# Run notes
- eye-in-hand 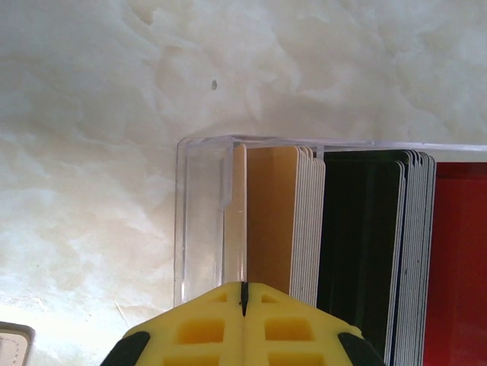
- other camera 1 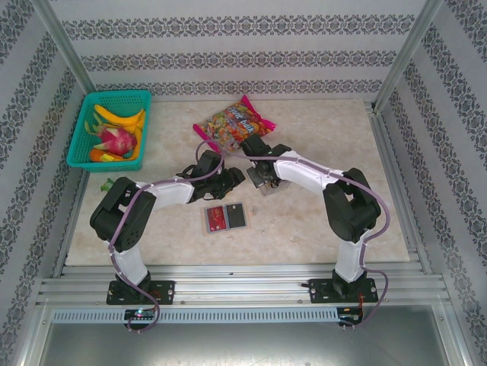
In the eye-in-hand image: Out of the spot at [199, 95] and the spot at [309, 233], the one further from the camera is the spot at [199, 95].
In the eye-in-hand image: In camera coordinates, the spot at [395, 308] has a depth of 9.7 cm.
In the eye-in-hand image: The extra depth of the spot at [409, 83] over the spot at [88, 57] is 3.7 cm.
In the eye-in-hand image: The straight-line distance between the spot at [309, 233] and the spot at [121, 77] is 11.1 cm.
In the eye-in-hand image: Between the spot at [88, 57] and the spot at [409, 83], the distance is 17.3 cm.
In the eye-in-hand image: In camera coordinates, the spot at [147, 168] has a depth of 14.5 cm.
